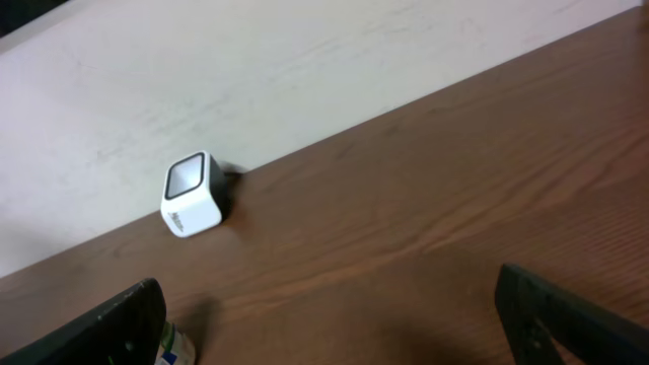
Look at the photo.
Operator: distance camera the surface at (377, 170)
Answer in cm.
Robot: 44.9 centimeters.
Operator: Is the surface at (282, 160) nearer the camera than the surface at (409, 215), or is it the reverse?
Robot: The surface at (409, 215).
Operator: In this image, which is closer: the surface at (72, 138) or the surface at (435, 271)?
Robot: The surface at (435, 271).
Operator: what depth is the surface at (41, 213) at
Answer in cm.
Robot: 67.3 centimeters.
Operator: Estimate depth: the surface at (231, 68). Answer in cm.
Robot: 53.9 centimeters.
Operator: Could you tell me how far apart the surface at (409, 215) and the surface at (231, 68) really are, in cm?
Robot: 37.7 centimeters.
